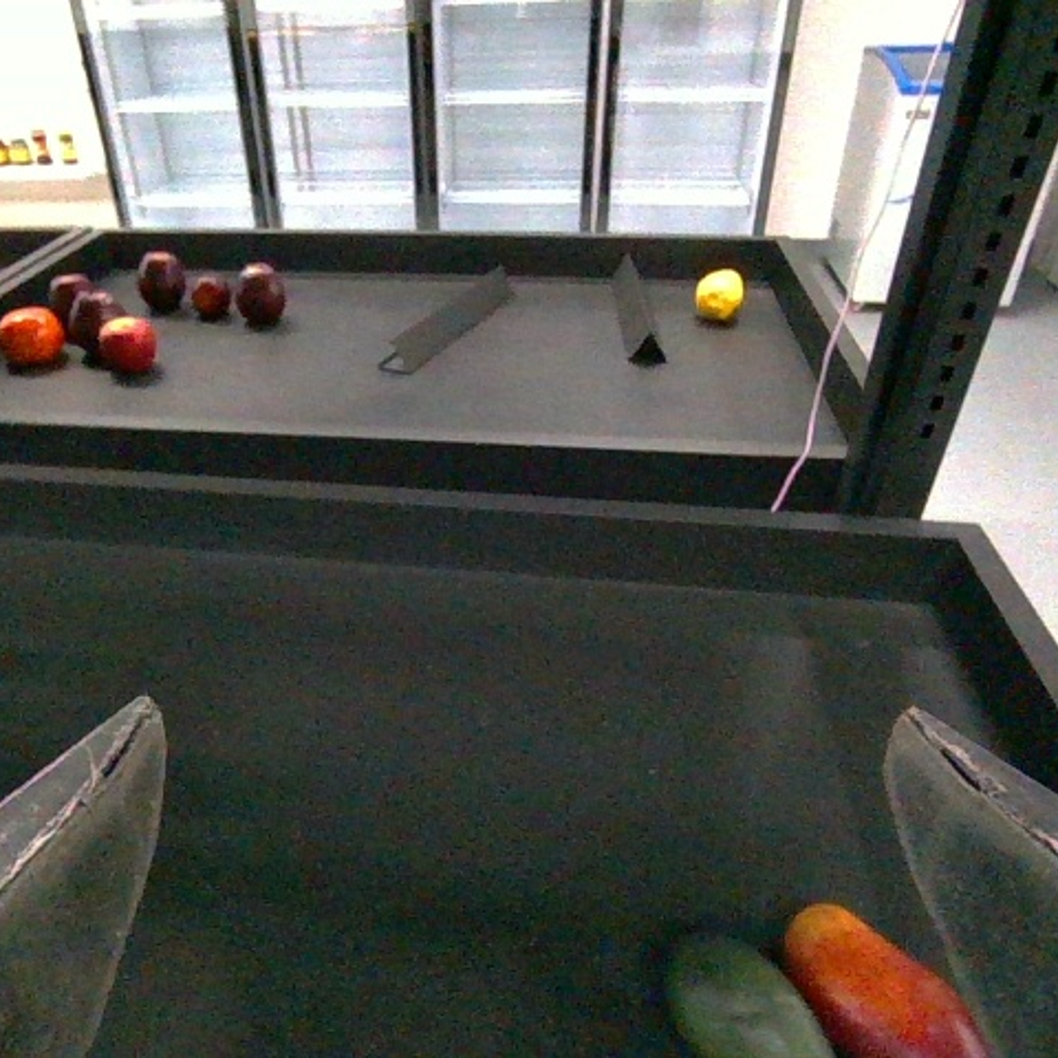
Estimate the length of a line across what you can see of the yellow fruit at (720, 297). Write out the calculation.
Physical size ≈ 8.8 cm
Edges: (720, 270), (720, 325)
Apparent size = 325 − 270 = 55 px
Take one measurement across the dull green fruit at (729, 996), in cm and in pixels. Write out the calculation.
Physical size ≈ 6.8 cm
Edges: (666, 996), (801, 996)
Apparent size = 801 − 666 = 135 px
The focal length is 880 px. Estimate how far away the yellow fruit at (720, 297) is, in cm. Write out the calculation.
Distance = focal length × physical size ÷ apparent size = 880 × 8.8 ÷ 55 = 140.8 cm
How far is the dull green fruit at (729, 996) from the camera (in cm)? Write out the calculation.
Distance = focal length × physical size ÷ apparent size = 880 × 6.8 ÷ 135 = 44.3 cm
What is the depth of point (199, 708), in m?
0.693
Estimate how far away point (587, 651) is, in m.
0.739
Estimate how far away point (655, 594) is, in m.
0.799
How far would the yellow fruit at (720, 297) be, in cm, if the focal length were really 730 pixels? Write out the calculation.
Distance = focal length × physical size ÷ apparent size = 730 × 8.8 ÷ 55 = 116.8 cm
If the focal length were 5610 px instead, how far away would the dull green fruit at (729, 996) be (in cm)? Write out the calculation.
Distance = focal length × physical size ÷ apparent size = 5610 × 6.8 ÷ 135 = 282.6 cm
